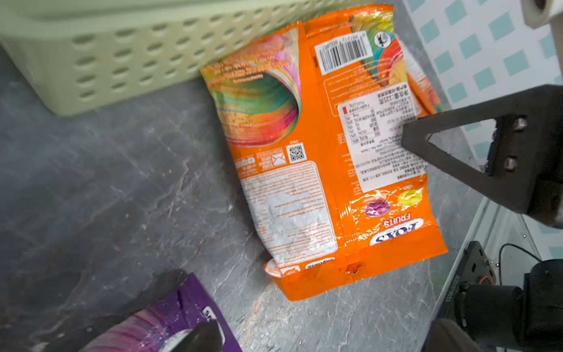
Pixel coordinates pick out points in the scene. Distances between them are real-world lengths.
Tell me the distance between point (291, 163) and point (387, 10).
122 mm.
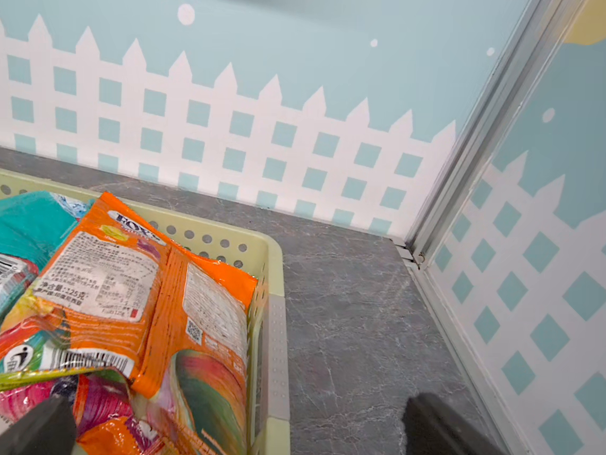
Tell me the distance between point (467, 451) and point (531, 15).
505 mm.
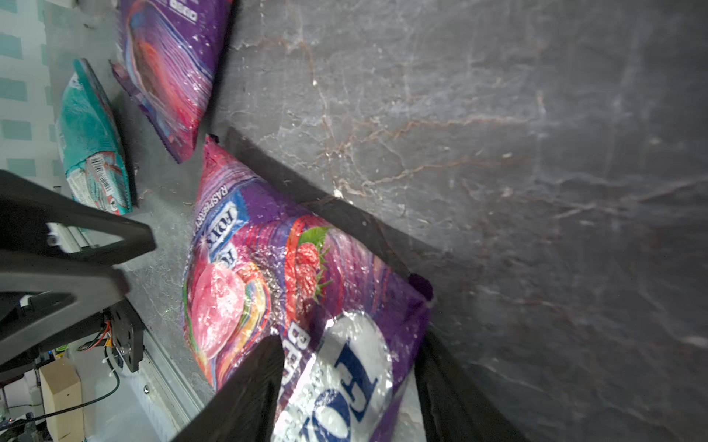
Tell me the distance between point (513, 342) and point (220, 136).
177 mm.
